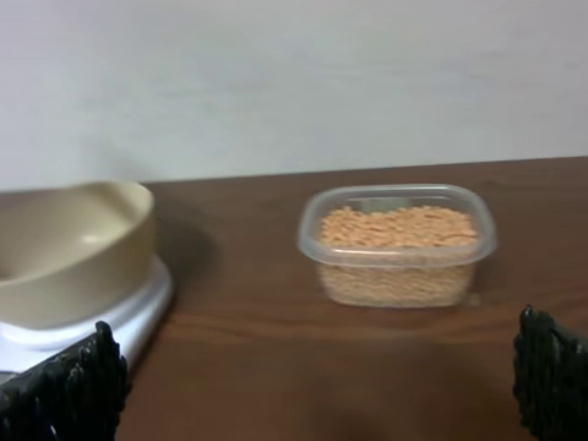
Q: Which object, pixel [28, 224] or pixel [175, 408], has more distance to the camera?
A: pixel [28, 224]
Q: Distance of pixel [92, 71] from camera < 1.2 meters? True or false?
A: true
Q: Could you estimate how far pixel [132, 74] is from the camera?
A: 0.588 meters
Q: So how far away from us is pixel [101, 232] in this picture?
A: 0.421 meters
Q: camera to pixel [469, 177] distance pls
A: 0.540 meters
